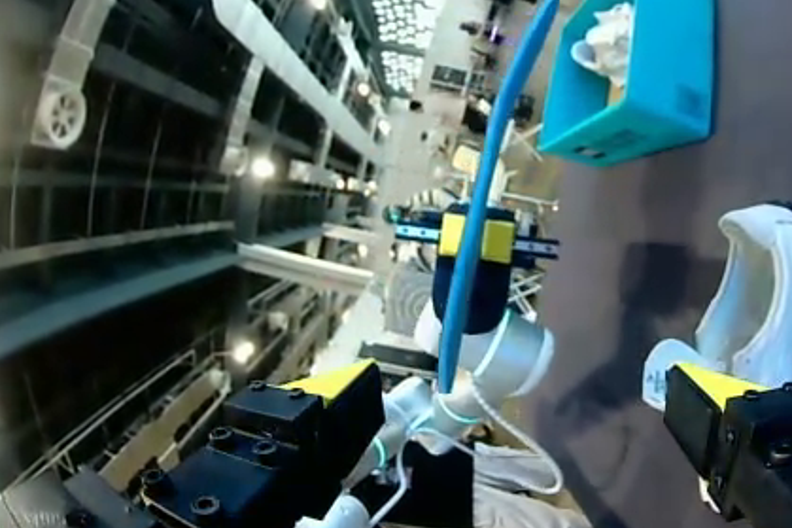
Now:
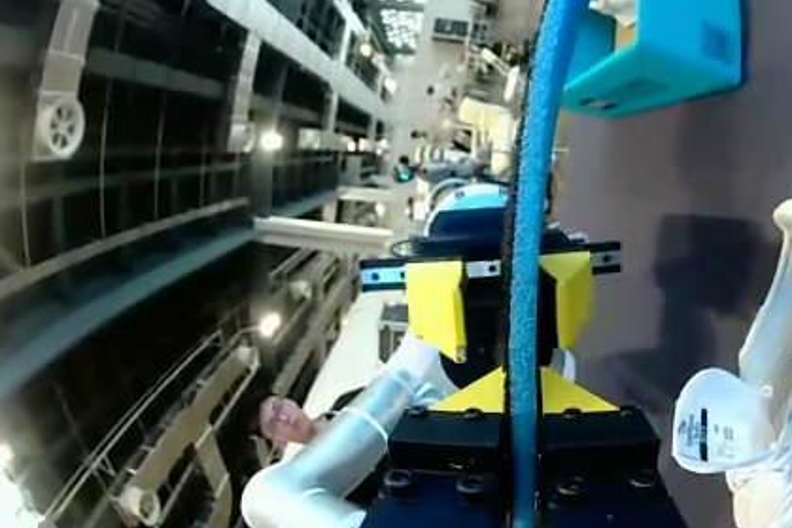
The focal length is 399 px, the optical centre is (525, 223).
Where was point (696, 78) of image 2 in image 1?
[672, 131]
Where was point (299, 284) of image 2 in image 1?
[277, 315]
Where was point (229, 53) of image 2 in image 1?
[232, 75]
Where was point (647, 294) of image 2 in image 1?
[624, 318]
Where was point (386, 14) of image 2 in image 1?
[387, 55]
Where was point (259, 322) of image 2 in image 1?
[234, 348]
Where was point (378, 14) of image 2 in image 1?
[379, 54]
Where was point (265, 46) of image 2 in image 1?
[267, 72]
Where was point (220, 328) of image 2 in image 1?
[193, 348]
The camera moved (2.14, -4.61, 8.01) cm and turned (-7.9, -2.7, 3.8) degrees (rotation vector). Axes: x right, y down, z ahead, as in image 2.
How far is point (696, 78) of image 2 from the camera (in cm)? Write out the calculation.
Match in image 1: (672, 131)
Lens distortion: too large to triangulate
Estimated depth ~ 39.8 cm
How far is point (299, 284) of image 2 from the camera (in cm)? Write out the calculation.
Match in image 1: (277, 315)
Lens distortion: too large to triangulate
Estimated depth ~ 689.5 cm
